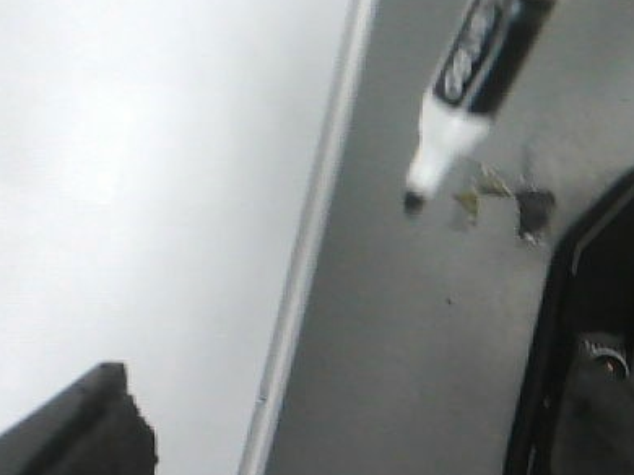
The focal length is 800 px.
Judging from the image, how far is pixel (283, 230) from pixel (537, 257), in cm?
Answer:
73.1 centimetres.
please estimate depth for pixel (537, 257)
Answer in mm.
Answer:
1069 millimetres.
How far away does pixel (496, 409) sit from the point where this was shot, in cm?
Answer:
104.6 centimetres.
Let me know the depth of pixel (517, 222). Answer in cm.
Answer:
107.7 centimetres.
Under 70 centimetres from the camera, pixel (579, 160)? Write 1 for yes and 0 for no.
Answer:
0
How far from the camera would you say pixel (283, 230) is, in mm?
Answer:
410 millimetres.
